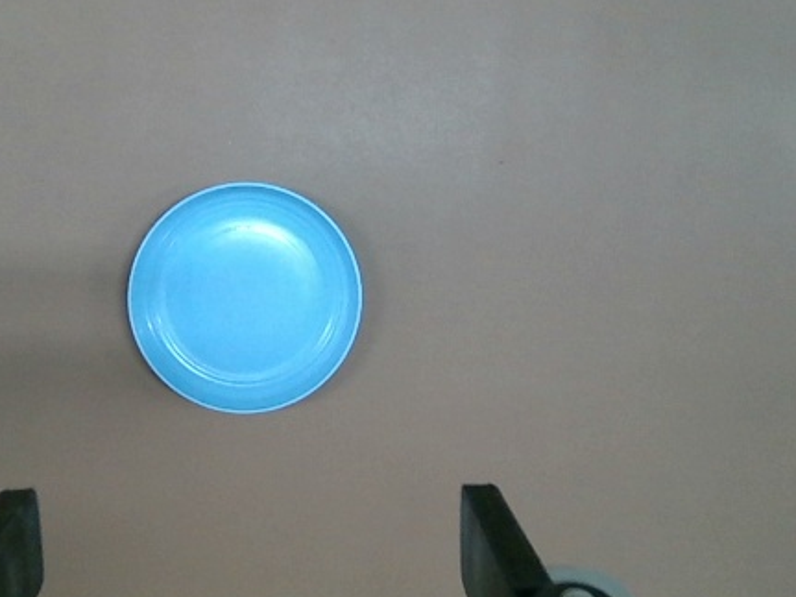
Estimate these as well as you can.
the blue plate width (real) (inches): 7.8
